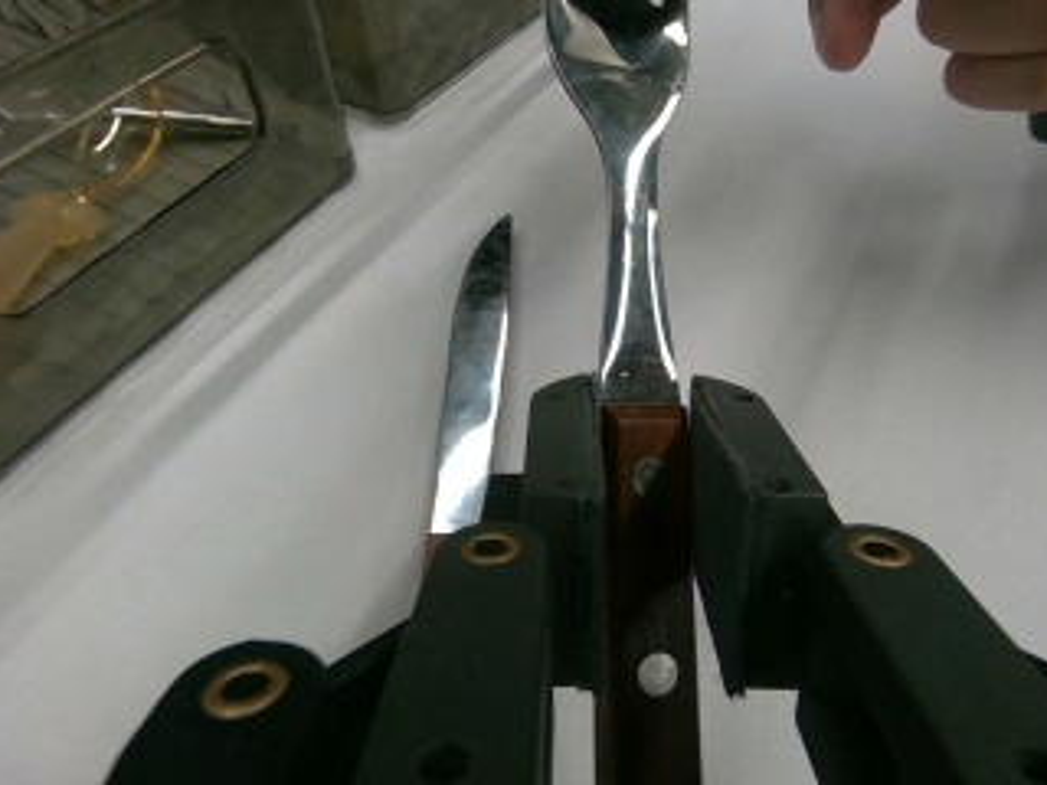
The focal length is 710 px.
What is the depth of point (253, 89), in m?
0.19
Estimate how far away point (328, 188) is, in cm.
23.0
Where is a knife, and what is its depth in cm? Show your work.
Pixel: (472, 384)
Endpoints: (445, 373), (501, 379)
Span in pixels = √((501 − 445)² + (379 − 373)²) = 56 px
Actual span ≈ 1.5 cm
Depth = focal length × actual span ÷ span in pixels = 710 × 1.5 ÷ 56 = 19.0 cm
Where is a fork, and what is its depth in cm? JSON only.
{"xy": [626, 210], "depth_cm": 11.8}
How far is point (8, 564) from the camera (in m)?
0.16
